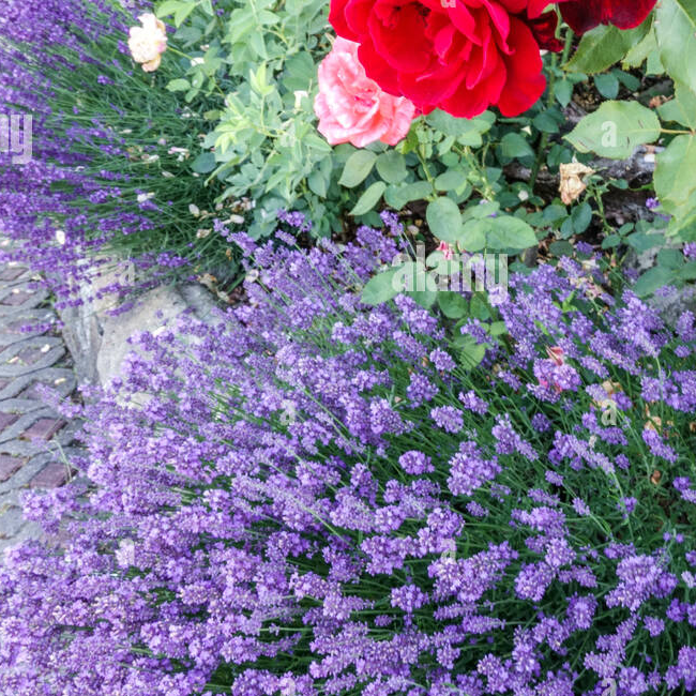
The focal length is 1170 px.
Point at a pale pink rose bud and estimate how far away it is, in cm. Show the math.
Pixel: (357, 103)
Edge pixels: (321, 63), (394, 144)
Apparent size = √((394 - 321)² + (144 - 63)²) = 109 px
Physical size ≈ 7.0 cm
Depth = focal length · physical size / apparent size = 1170 · 7.0 / 109 = 75.1 cm
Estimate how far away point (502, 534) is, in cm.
79.6
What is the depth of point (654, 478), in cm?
82.6
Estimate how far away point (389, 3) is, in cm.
44.2
